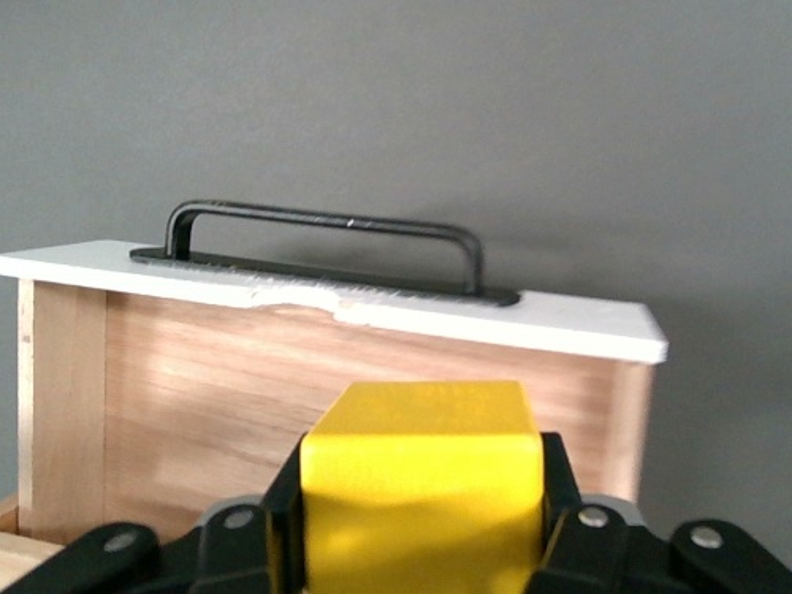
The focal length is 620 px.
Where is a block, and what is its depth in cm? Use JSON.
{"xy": [420, 474], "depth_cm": 12.0}
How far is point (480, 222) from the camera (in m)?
0.44
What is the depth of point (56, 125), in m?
0.47
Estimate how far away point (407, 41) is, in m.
0.42
